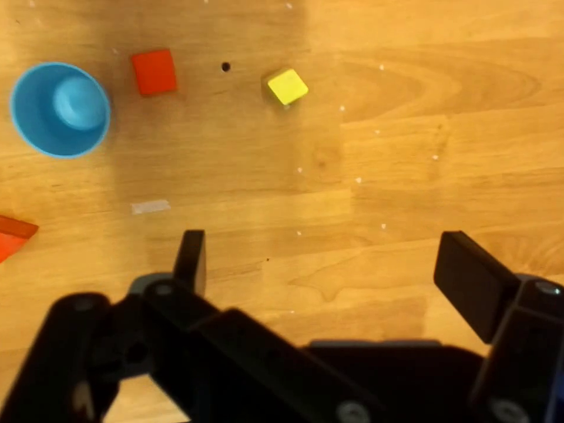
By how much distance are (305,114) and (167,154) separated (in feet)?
0.50

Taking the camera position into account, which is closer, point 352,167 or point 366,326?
point 352,167

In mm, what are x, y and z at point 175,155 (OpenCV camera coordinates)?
(-112, -59, 446)

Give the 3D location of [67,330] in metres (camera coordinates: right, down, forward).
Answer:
(-0.047, 0.026, 0.092)

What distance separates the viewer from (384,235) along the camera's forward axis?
520 mm

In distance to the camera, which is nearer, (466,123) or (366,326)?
(466,123)

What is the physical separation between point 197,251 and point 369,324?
1.508 feet

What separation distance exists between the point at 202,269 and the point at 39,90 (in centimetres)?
33.5

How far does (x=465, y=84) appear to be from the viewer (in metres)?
0.48

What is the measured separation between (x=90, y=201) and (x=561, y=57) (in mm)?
533

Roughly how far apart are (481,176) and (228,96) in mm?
306

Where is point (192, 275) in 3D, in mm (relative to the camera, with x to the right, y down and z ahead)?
(-26, 18, 123)

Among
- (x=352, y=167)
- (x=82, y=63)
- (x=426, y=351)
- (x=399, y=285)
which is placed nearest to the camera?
(x=426, y=351)

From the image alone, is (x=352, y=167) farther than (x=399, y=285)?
No

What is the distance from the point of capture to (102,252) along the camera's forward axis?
0.46 metres

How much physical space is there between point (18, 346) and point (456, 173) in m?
0.54

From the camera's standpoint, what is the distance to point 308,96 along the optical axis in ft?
1.49

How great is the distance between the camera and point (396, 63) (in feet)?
1.52

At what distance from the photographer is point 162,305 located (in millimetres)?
105

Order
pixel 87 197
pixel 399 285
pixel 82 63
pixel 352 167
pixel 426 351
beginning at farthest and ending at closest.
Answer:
pixel 399 285 > pixel 352 167 > pixel 87 197 > pixel 82 63 > pixel 426 351

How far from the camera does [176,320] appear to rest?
0.10 meters

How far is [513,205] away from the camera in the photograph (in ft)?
1.77

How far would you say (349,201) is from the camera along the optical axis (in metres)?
0.50
